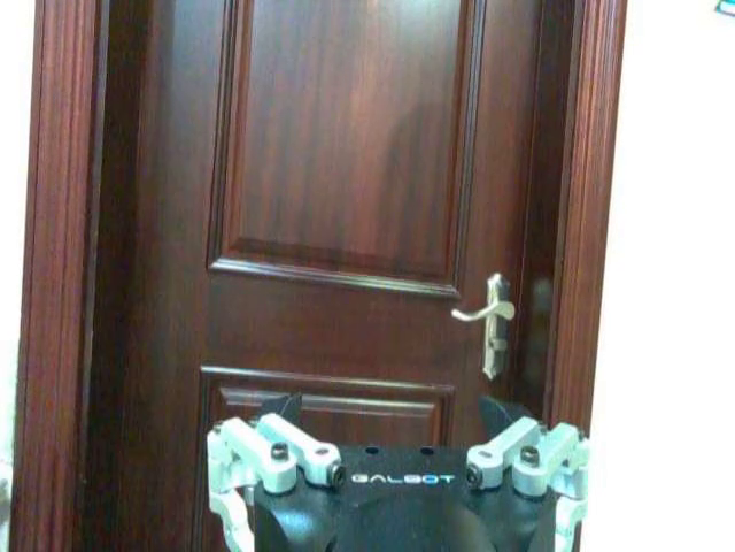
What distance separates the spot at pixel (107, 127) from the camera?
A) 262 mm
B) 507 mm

B

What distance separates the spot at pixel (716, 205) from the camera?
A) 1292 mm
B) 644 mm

B

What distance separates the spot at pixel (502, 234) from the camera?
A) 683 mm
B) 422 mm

A

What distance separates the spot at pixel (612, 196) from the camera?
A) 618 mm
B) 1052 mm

A

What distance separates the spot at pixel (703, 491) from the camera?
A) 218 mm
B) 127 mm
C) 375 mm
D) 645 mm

D

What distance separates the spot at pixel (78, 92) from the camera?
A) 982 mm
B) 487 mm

B

